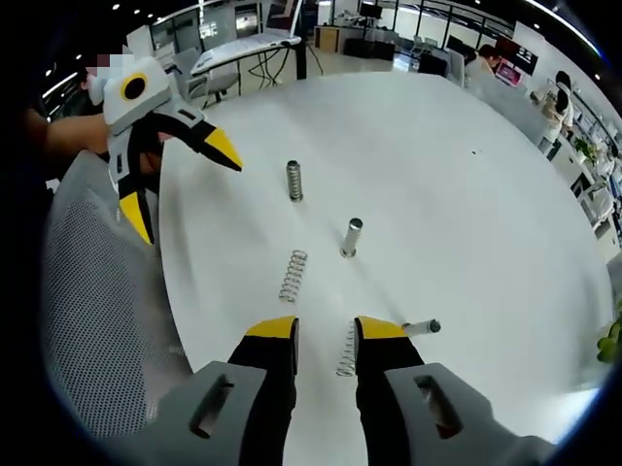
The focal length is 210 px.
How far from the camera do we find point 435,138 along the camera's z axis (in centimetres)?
34.6

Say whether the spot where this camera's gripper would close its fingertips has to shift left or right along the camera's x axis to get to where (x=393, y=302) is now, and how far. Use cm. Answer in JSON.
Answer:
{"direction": "right", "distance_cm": 7.0}

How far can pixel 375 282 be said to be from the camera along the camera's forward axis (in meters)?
0.20

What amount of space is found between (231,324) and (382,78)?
0.78 meters

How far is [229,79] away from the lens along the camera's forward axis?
1572mm

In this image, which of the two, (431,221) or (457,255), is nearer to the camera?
(457,255)

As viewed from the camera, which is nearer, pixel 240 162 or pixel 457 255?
pixel 240 162

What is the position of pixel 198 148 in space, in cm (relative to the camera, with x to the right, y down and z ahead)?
(-11.6, -7.7, 16.3)

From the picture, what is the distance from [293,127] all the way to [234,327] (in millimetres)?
337

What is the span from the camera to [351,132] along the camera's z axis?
33.9 cm

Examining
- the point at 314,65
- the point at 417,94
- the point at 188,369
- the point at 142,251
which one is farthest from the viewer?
the point at 314,65

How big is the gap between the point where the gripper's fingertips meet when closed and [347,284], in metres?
0.08

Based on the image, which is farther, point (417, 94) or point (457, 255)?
point (417, 94)

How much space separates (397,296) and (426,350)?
6.7cm

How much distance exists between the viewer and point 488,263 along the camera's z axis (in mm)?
203

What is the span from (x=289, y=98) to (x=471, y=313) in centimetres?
54.7

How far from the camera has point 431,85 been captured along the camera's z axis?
57.1 cm

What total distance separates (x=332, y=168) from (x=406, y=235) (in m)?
0.14

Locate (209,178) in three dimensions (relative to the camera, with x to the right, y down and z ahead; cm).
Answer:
(-17.2, -7.9, 28.3)

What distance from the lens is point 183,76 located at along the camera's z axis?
3.931 feet

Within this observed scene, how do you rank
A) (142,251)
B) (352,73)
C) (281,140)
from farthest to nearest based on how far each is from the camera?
(352,73) > (281,140) > (142,251)

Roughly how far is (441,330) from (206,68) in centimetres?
61.4

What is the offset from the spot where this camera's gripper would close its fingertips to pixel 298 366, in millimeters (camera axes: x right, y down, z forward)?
(-23, 64, 31)

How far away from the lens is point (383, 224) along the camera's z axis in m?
0.24

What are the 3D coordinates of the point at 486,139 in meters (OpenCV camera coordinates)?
(0.449, -0.240, 0.378)

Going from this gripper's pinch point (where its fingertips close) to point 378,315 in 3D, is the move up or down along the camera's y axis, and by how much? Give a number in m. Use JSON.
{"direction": "down", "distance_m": 0.022}

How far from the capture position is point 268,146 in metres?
0.32
